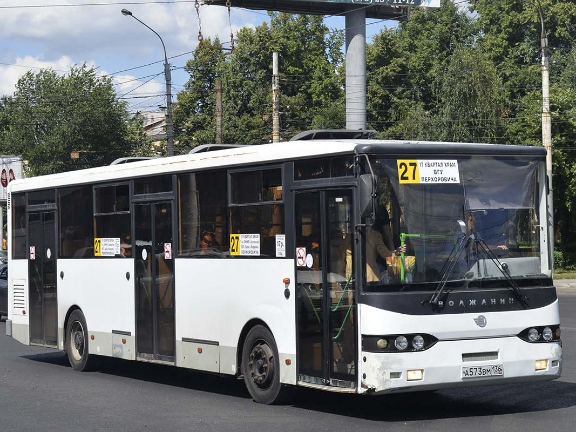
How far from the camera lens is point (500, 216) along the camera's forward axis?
901 centimetres

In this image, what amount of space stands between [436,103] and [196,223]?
42.3 meters

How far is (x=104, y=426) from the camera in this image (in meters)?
8.93

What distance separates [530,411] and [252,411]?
3.00m

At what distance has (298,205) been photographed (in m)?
9.58

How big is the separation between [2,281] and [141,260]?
11961 millimetres

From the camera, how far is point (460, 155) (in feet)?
29.7

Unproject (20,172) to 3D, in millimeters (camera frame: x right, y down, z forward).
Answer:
(-18321, -2973, 59333)

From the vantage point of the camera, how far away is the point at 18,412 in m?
9.96

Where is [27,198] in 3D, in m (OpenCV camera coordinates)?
(-4.60, -0.30, 15.33)

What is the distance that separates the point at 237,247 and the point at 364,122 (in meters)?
18.6

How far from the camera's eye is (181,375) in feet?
43.3

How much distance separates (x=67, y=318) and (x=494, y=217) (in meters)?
8.02

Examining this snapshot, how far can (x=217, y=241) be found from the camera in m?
10.9

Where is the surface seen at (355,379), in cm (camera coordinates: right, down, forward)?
(67, 163, 859)

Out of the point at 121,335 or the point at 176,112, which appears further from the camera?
the point at 176,112

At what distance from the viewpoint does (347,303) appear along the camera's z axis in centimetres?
879

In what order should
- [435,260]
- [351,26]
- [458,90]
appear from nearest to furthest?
[435,260] → [351,26] → [458,90]

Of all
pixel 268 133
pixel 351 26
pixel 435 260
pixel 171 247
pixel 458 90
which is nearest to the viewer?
pixel 435 260

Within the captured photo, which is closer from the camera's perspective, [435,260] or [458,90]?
[435,260]

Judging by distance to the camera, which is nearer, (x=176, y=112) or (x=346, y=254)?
(x=346, y=254)

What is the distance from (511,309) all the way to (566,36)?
57.6 meters

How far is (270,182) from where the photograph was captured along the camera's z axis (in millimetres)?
9985
